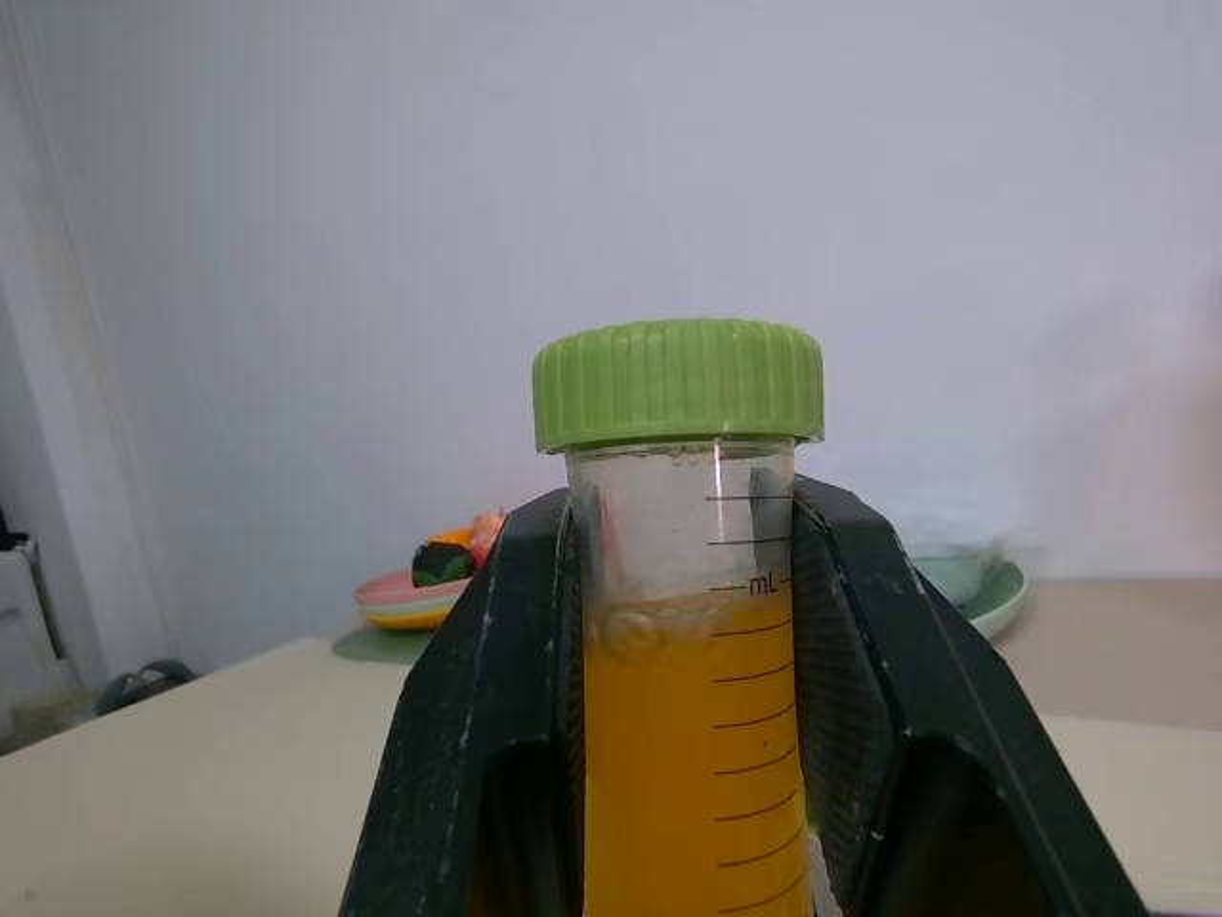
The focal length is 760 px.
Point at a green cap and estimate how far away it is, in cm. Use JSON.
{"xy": [684, 377], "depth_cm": 7.9}
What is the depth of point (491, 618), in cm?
7.2
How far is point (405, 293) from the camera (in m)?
0.83
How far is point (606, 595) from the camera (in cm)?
8.5
